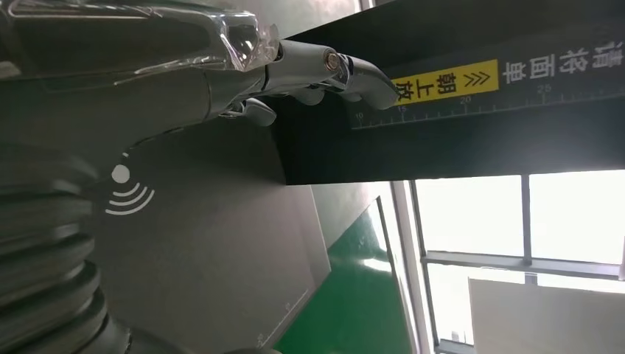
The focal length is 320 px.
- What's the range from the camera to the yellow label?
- I'd estimate 25.1 cm.
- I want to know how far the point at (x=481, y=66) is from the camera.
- Close to 23.4 cm.
